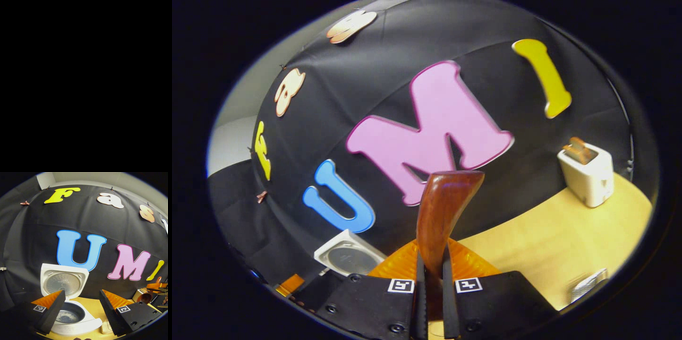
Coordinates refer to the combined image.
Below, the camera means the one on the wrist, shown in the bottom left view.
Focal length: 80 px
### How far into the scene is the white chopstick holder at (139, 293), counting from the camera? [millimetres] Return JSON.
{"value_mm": 528}

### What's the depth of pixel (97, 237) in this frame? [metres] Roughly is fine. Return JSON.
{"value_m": 0.46}

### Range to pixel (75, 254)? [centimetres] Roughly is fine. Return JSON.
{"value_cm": 49}

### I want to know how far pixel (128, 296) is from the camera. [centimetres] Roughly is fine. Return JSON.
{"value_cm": 59}

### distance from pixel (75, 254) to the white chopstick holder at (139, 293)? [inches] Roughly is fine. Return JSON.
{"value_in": 31}

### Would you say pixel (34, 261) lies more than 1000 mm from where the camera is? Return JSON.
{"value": false}

